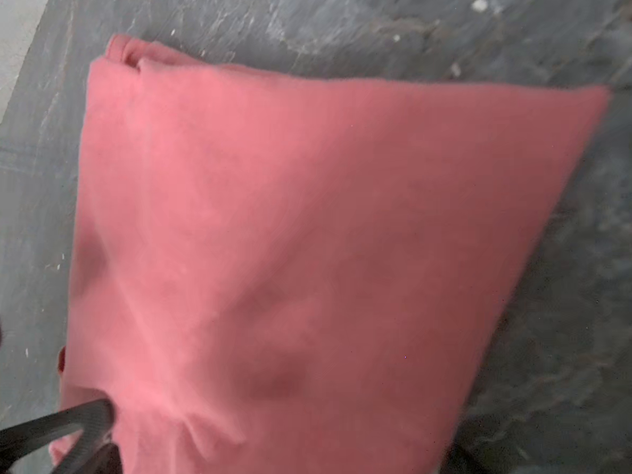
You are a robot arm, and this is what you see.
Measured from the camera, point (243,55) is 162 millimetres away.
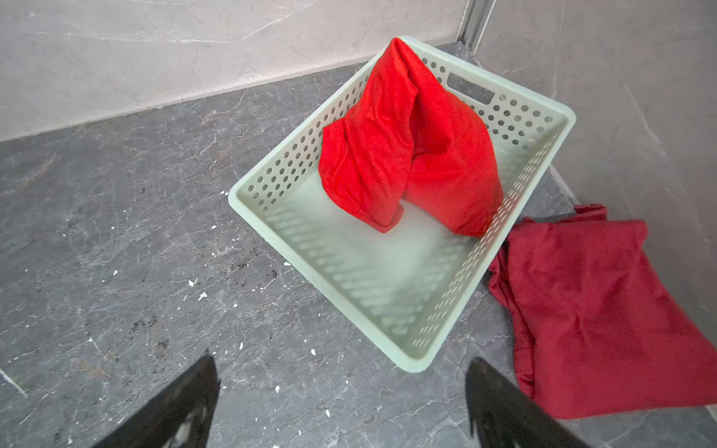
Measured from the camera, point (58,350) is 306 millimetres away.
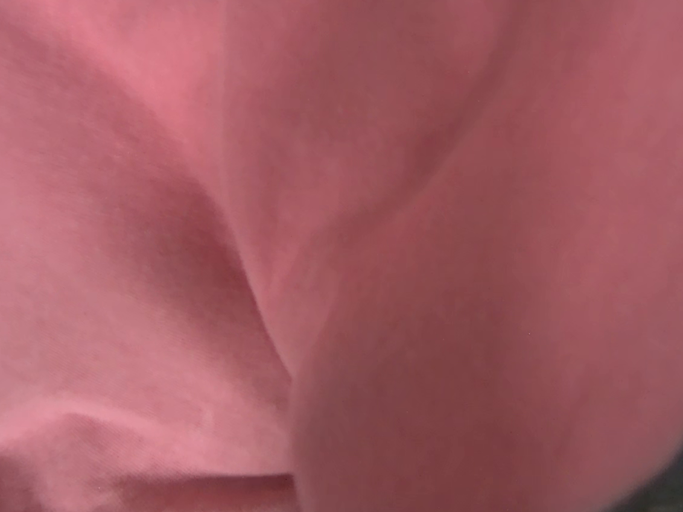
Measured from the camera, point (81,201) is 97 millimetres away.
